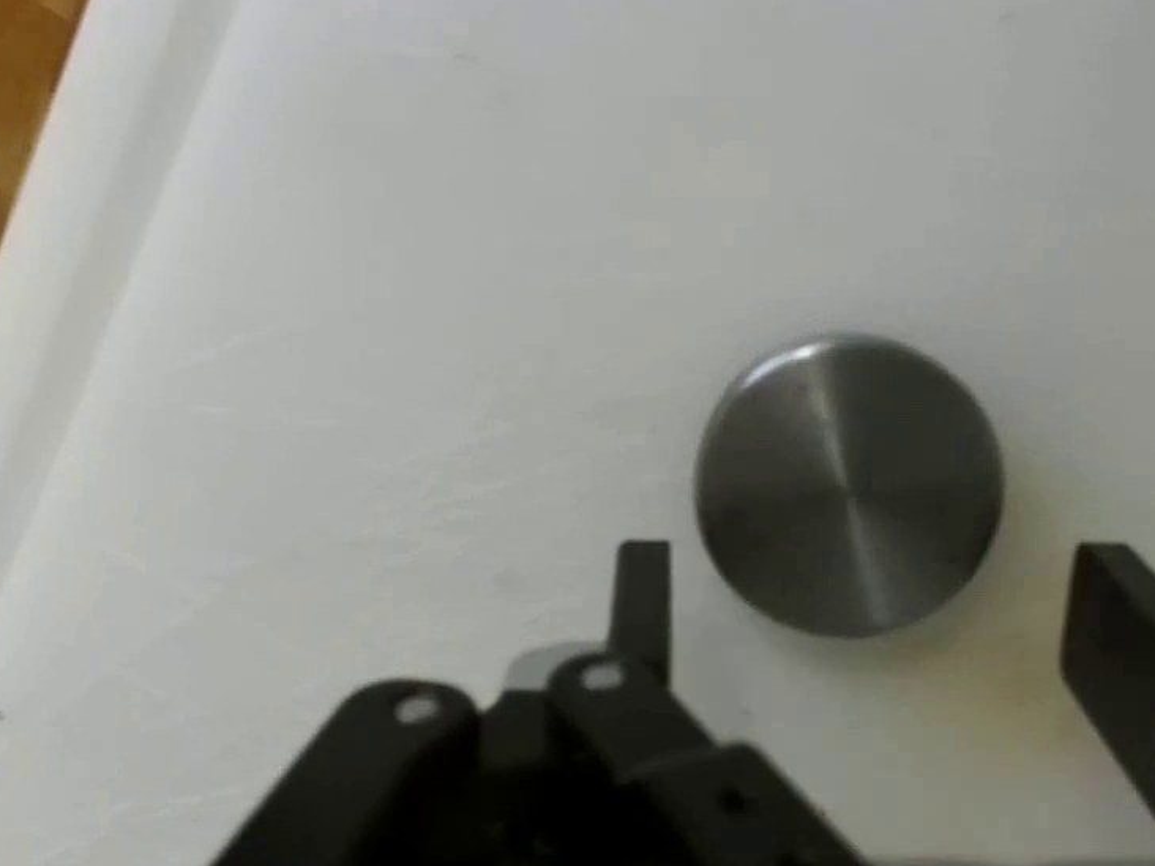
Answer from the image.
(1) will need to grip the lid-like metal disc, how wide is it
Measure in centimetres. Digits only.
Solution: 4.4
